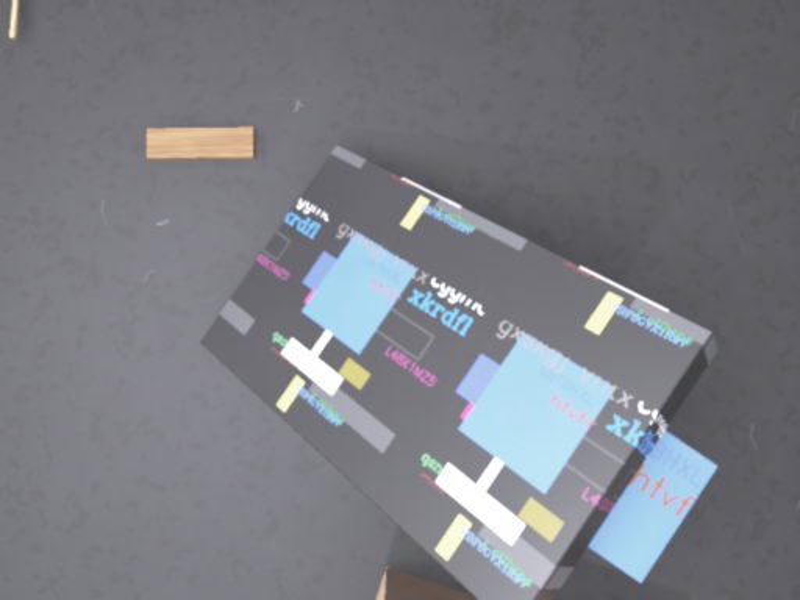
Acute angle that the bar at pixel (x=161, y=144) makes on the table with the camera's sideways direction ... 1°
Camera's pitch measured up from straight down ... 3°
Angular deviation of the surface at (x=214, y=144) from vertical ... 90°
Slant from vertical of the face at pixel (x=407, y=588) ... 0°
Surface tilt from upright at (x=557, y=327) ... 57°
